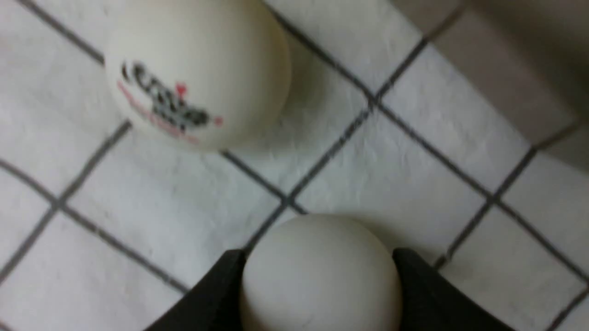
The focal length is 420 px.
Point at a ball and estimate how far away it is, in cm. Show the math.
Position in the image: (197, 56)
Edge pixels: (106, 75), (291, 75)
Size in the image = 291 - 106 = 185 px
Physical size ≈ 3.8 cm
Distance from the camera = focal length × physical size / size in the image = 420 × 3.8 / 185 = 8.6 cm
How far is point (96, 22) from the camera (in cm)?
10.9
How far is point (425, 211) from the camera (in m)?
0.126
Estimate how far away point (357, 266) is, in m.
0.096
